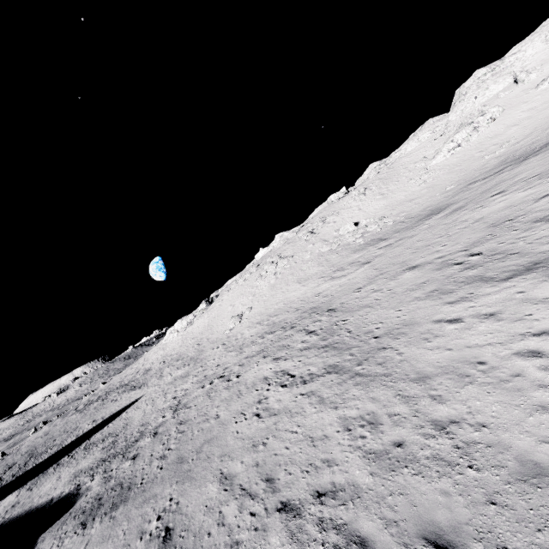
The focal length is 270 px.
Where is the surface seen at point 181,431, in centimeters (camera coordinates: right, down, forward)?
(-585, 989, 1725)

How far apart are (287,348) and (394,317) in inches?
313

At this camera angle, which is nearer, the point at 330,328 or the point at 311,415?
the point at 311,415

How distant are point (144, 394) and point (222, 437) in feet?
83.4

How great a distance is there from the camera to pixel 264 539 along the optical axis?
7.71 metres

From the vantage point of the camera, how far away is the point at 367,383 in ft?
37.7

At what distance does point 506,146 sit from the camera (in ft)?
113

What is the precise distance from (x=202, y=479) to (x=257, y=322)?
2255 centimetres

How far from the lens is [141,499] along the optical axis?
12602mm

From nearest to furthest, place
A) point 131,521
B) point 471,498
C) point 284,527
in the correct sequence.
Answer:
point 471,498 < point 284,527 < point 131,521

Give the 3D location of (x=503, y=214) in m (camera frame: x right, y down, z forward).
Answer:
(14.90, -3.89, 17.89)

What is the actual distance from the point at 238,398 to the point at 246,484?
6.94 metres

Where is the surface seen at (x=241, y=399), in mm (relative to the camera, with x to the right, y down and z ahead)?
(-1985, 7502, 16500)

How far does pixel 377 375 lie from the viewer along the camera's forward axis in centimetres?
1166

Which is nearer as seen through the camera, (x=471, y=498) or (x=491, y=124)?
(x=471, y=498)

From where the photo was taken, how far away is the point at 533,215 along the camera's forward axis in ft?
51.0

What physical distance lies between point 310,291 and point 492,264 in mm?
19070

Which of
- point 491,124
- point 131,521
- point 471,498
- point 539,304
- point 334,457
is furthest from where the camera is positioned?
point 491,124

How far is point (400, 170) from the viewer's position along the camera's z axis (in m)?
50.3

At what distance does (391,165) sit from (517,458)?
58472 millimetres

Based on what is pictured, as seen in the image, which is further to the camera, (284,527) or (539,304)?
(539,304)

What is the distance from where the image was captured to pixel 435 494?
21.7 feet

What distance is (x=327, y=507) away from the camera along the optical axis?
767 cm
